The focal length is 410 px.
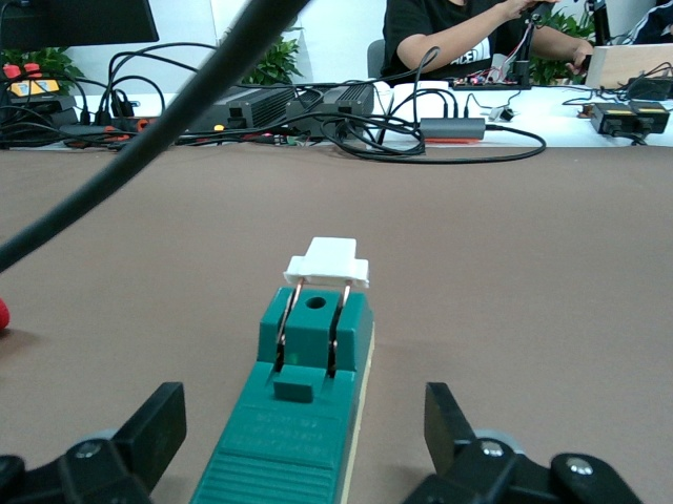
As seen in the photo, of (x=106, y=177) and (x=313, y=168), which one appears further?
(x=313, y=168)

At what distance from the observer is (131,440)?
114 millimetres

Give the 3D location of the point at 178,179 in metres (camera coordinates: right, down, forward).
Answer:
(-0.193, -0.094, 0.488)

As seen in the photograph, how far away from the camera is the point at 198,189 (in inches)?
17.92

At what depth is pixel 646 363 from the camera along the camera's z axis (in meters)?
0.201

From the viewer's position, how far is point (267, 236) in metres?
0.345

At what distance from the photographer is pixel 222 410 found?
18.8 cm

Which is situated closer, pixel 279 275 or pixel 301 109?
pixel 279 275

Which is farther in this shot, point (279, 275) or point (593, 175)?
point (593, 175)

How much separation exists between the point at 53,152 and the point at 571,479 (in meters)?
0.772

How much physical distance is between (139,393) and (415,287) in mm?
171

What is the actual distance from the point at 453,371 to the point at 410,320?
4.4cm

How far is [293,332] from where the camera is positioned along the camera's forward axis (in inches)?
6.46

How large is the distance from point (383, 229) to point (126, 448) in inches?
10.44

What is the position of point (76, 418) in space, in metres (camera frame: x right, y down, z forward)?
(-0.122, 0.075, 0.187)

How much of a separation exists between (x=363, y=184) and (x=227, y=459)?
0.352 metres

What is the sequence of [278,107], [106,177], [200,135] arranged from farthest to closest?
[278,107] > [200,135] > [106,177]

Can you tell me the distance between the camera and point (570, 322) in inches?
9.09

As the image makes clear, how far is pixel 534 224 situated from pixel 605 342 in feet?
0.491

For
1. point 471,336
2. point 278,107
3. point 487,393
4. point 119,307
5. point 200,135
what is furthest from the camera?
point 278,107

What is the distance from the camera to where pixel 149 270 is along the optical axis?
30.2cm

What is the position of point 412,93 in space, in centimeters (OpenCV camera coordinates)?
(12.3, -27.3, 68.0)

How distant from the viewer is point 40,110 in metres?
0.746
